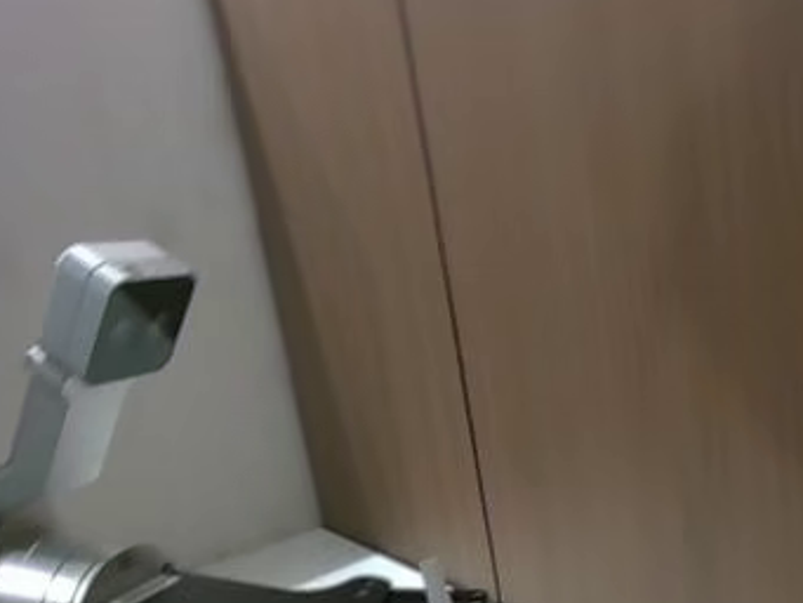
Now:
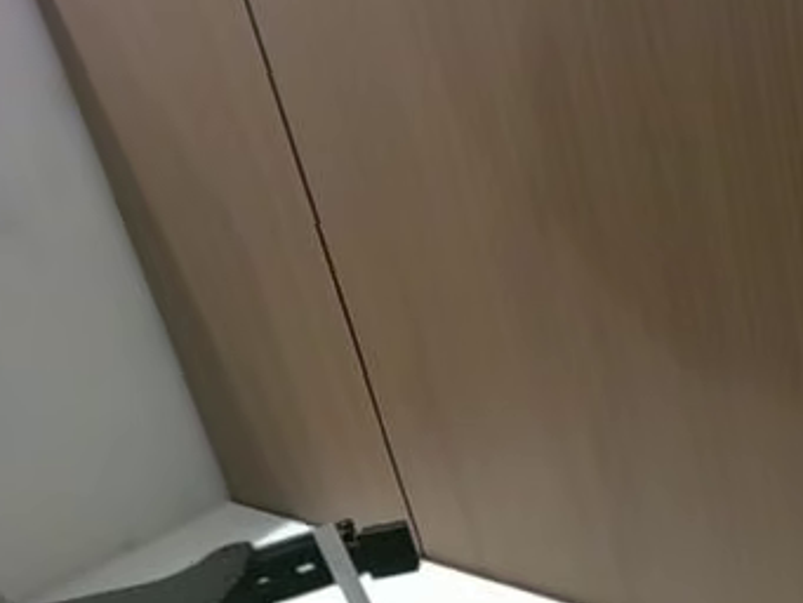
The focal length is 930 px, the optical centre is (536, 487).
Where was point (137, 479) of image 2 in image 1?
[238, 490]
